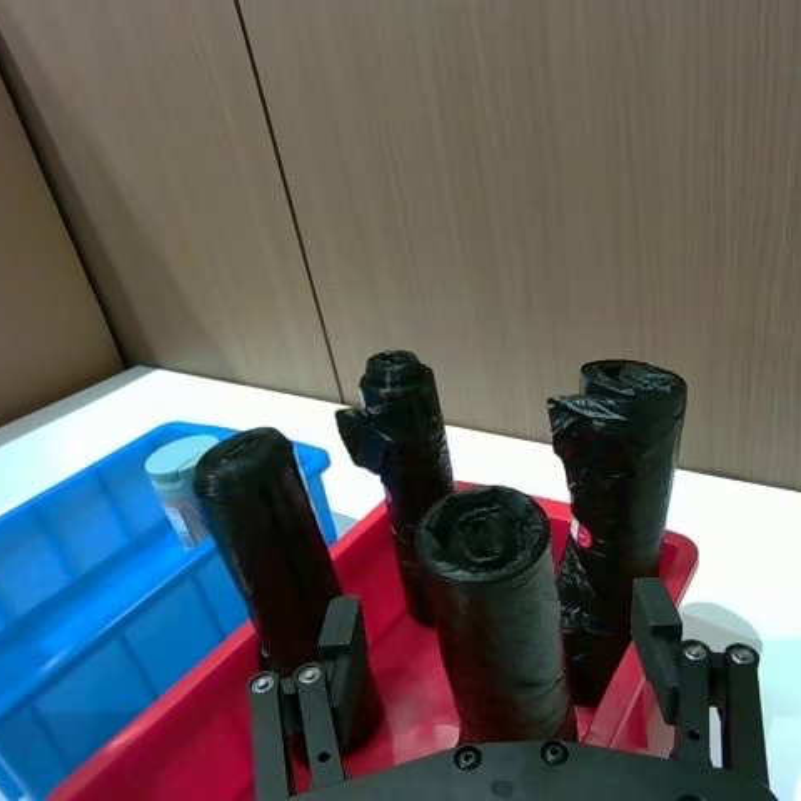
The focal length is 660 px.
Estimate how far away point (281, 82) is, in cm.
54.0
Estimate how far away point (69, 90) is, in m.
0.693
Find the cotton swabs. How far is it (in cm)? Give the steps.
Pixel: (174, 484)
Edges: (174, 530), (184, 437)
Span in the image = √((184 − 174)² + (530 − 437)²) = 94 px
Real span ≈ 6.4 cm
Depth = focal length × real span / span in the image = 660 × 6.4 / 94 = 44.9 cm
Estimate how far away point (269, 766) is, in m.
0.118
